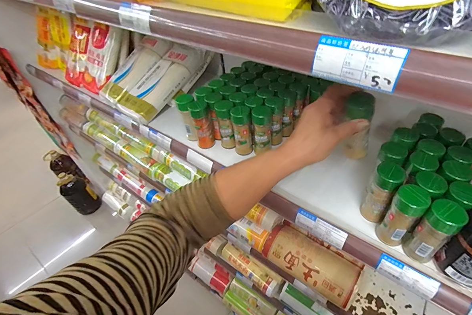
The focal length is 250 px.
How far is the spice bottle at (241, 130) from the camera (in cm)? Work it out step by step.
Opposite edges: (239, 105), (244, 155)
Real size ~ 11.0 cm
Size in pixels = sqrt((244 - 239)**2 + (155 - 105)**2) = 50 px
Depth = focal length * real size / size in pixels = 250 * 11.0 / 50 = 55.0 cm
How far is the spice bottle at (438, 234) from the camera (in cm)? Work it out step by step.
Opposite edges: (459, 204), (407, 255)
Real size ~ 10.4 cm
Size in pixels = sqrt((459 - 407)**2 + (255 - 204)**2) = 73 px
Depth = focal length * real size / size in pixels = 250 * 10.4 / 73 = 35.6 cm
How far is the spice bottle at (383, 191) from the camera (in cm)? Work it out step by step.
Opposite edges: (396, 164), (364, 218)
Real size ~ 10.2 cm
Size in pixels = sqrt((396 - 364)**2 + (218 - 164)**2) = 63 px
Depth = focal length * real size / size in pixels = 250 * 10.2 / 63 = 40.5 cm
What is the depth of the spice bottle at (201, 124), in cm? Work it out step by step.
Opposite edges: (195, 100), (208, 148)
Real size ~ 11.2 cm
Size in pixels = sqrt((208 - 195)**2 + (148 - 100)**2) = 50 px
Depth = focal length * real size / size in pixels = 250 * 11.2 / 50 = 56.0 cm
